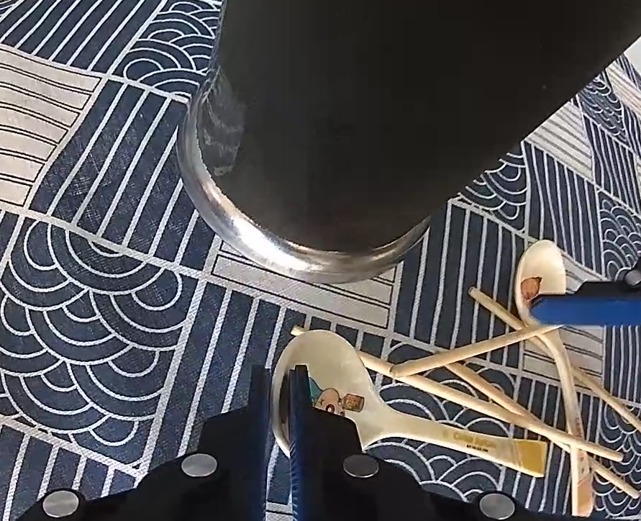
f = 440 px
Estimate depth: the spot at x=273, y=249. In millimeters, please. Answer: 162 millimeters
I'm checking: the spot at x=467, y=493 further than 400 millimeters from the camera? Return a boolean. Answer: false
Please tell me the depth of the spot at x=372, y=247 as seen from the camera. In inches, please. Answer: 6.7 inches
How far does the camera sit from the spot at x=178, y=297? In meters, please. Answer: 0.151 meters
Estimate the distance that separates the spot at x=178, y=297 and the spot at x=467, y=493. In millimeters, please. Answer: 143 millimeters
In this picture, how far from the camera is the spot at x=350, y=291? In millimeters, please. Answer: 175 millimeters
